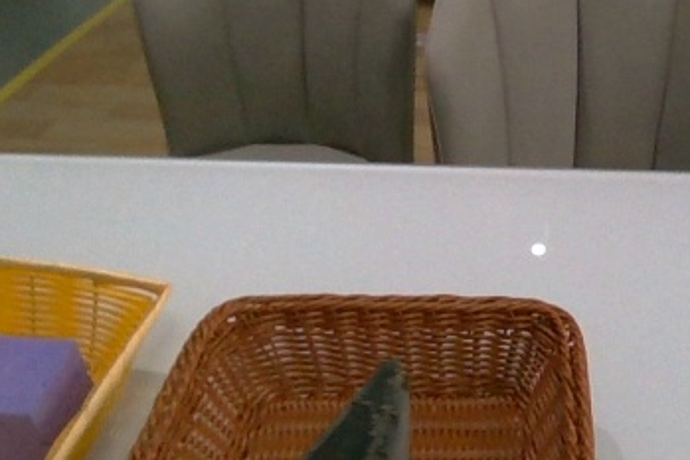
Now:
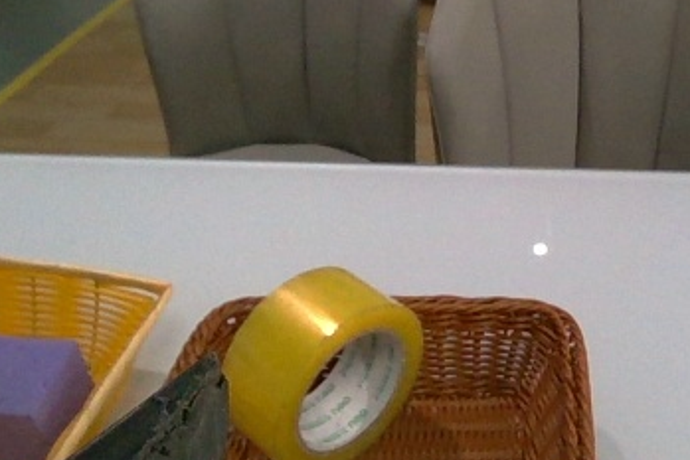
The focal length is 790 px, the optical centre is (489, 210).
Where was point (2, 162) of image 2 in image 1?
[1, 162]
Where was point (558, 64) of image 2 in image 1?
[557, 64]
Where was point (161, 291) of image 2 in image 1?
[159, 290]
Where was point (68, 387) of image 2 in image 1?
[67, 387]
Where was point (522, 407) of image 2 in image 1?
[522, 406]
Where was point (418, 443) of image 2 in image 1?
[417, 442]
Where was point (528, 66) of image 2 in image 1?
[527, 66]
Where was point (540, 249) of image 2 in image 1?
[539, 249]
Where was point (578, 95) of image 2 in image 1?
[576, 95]
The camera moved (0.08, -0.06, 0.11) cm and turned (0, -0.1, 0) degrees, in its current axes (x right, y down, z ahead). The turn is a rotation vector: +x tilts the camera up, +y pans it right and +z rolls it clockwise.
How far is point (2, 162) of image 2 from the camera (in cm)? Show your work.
In image 1: (1, 162)
Lens distortion: small
Without the rotation = (1, 162) rotated by (0, 0.1, 0) degrees = (3, 162)
Parallax in x = 3 - 2 = 1 px, too small to triangulate
Estimated depth ≈ 83.2 cm
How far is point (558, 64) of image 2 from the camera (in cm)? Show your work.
In image 1: (557, 64)
Lens distortion: small
Without the rotation = (557, 64) rotated by (0, 0.1, 0) degrees = (558, 64)
Parallax in x = 558 - 558 = 0 px, too small to triangulate
Estimated depth ≈ 103.9 cm
